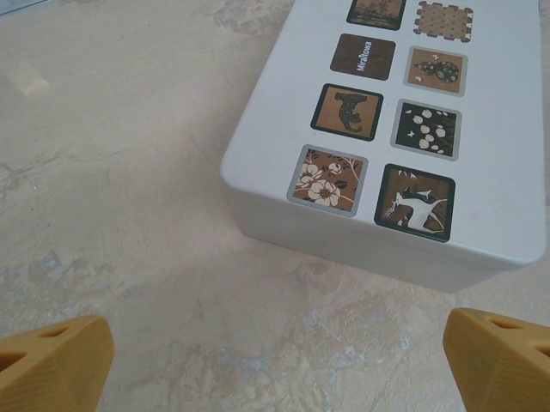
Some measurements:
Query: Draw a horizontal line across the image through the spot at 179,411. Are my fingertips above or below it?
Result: above
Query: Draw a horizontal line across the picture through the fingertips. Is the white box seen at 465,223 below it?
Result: no
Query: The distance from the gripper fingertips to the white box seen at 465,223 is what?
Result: 5.2 in
